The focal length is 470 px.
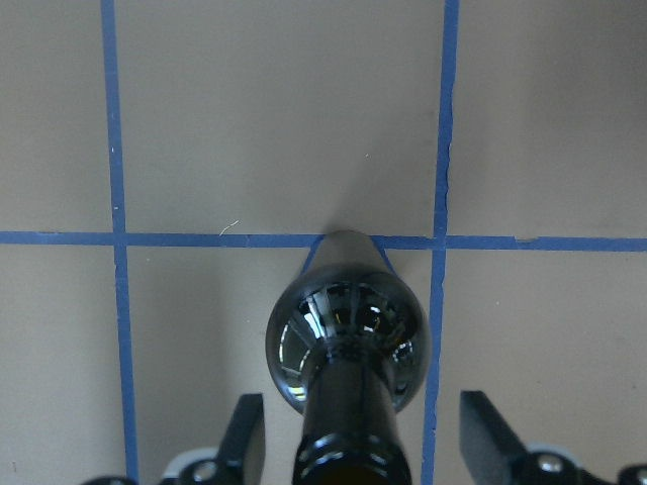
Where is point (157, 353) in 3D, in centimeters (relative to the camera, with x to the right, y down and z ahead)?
(-13.7, 9.0, 37.1)

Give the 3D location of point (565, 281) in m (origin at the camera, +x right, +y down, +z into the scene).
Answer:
(0.176, 0.031, 0.348)

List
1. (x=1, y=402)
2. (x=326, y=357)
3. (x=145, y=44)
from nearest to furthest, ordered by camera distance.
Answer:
(x=326, y=357), (x=145, y=44), (x=1, y=402)

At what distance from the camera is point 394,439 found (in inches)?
4.72

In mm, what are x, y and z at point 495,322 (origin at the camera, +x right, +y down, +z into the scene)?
(127, 63, 355)

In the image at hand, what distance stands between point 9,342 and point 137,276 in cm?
12.4

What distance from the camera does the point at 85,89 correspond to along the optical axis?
1.128ft

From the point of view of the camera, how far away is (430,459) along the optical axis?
0.373 metres

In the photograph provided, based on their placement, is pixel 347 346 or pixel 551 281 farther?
pixel 551 281

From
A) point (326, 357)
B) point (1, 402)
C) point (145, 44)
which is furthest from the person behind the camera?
point (1, 402)

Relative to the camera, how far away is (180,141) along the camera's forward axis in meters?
0.346

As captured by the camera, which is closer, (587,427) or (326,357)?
(326,357)

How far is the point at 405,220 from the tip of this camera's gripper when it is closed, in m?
0.207

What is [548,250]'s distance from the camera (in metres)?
0.345

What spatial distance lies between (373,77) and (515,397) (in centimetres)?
26.6

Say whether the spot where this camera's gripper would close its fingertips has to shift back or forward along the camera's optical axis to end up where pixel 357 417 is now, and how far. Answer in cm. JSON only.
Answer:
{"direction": "back", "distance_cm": 3.7}

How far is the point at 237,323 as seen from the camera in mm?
365

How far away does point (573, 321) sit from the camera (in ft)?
1.156

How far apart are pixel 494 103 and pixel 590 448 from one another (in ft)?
0.913

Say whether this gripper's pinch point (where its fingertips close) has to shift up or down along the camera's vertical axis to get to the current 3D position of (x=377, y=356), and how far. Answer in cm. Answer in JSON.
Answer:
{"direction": "up", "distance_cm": 1.8}

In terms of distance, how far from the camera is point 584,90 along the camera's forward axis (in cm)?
32.8

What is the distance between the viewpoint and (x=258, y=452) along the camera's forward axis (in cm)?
13.8

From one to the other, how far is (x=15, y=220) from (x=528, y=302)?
1.307 feet

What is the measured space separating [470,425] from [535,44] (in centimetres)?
28.4

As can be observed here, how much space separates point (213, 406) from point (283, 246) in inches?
5.66

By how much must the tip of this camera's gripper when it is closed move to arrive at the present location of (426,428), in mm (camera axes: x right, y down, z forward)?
(66, 90, 210)
